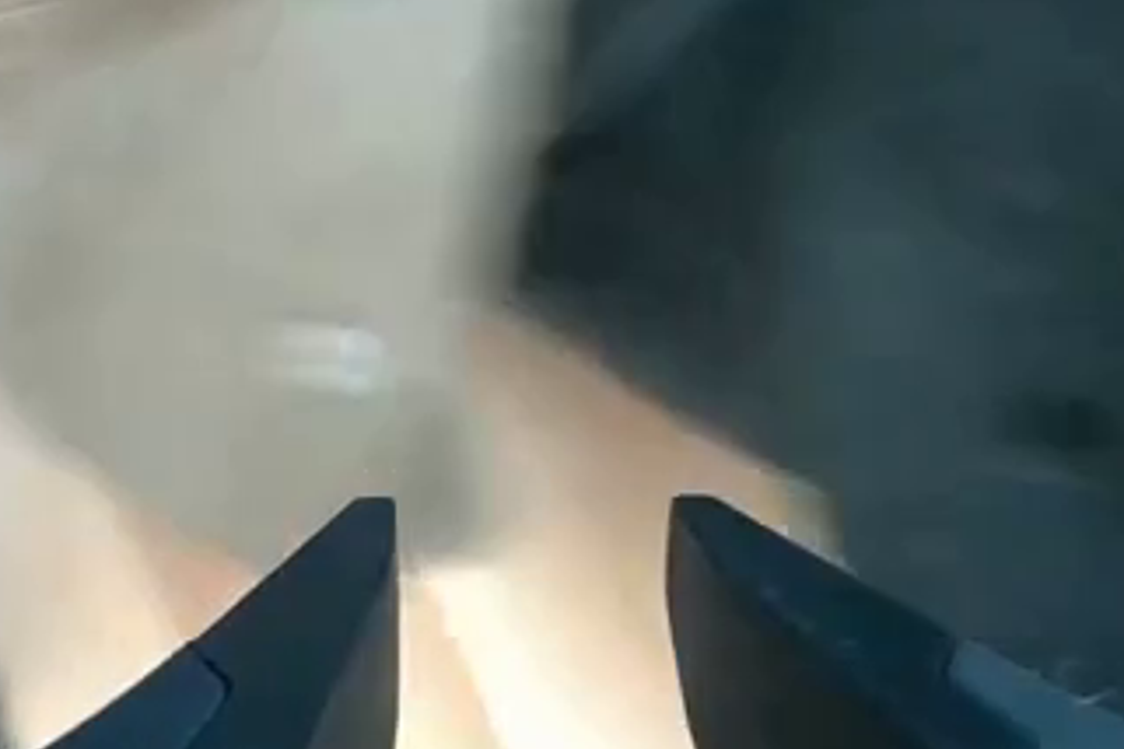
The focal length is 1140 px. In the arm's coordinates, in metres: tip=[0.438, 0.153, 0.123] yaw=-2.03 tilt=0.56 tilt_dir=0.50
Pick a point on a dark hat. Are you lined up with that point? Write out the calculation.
Dark hat: at (1083, 159)
Spot straight below the gripper: (802, 441)
Gap right in the picture ≈ 0.048 m
Gap up in the picture ≈ 0.053 m
Picture right, in the arm's axes = (cos(yaw), sin(yaw)) = (cos(-2.03), sin(-2.03)) = (-0.443, -0.896)
Picture up, in the arm's axes = (-sin(yaw), cos(yaw)) = (0.896, -0.443)
Move = gap right × picture right + gap up × picture up = 0.048 × (-0.443, -0.896) + 0.053 × (0.896, -0.443) = (0.026, -0.066) m
Target = tip + move = (0.438, 0.153) + (0.026, -0.066) = (0.464, 0.087) m
Length of the move = √(0.026² + (-0.066)²) = 0.071 m
Lined up (within 0.02 m)? 0.071 ≥ 0.02, so no
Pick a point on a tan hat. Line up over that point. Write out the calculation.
Tan hat: at (106, 159)
Spot straight below the gripper: (802, 441)
Gap right in the picture ≈ -0.167 m
Gap up in the picture ≈ 0.062 m
Picture right, in the arm's axes = (cos(yaw), sin(yaw)) = (cos(-2.03), sin(-2.03)) = (-0.443, -0.896)
Picture up, in the arm's axes = (-sin(yaw), cos(yaw)) = (0.896, -0.443)
Move = gap right × picture right + gap up × picture up = -0.167 × (-0.443, -0.896) + 0.062 × (0.896, -0.443) = (0.130, 0.122) m
Target = tip + move = (0.438, 0.153) + (0.130, 0.122) = (0.568, 0.275) m
Length of the move = √(0.130² + 0.122²) = 0.178 m
Lined up before the move (within 0.02 m)? 0.178 ≥ 0.02, so no
